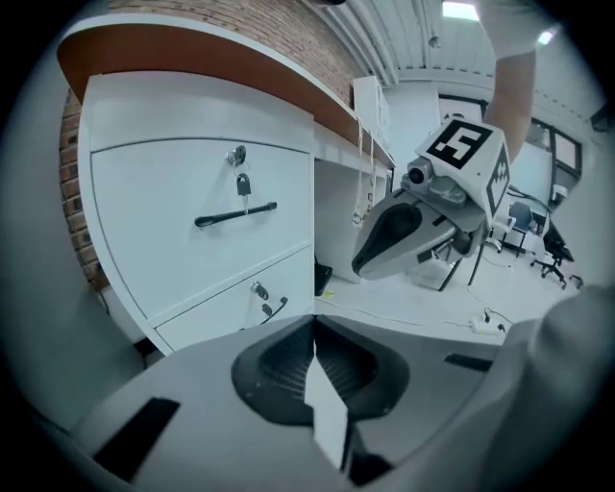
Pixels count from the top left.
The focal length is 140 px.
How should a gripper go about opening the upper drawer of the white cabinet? Grip the dark bar handle firmly and pull straight outward, making sure the drawer is unlocked first.
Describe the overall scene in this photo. A wide-angle view shows a white drawer cabinet beneath a worktop, with a brick wall behind it. A second gripper carrying a black-and-white marker block is held up on the right. Chairs and windows can be seen in the bright room beyond.
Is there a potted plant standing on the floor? No, there is no potted plant visible on the floor.
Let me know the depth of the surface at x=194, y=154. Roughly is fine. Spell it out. eleven centimetres
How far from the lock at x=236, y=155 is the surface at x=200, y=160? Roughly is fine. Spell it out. four centimetres
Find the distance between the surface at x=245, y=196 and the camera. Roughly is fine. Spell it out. eighteen centimetres
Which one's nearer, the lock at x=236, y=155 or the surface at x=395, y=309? the lock at x=236, y=155
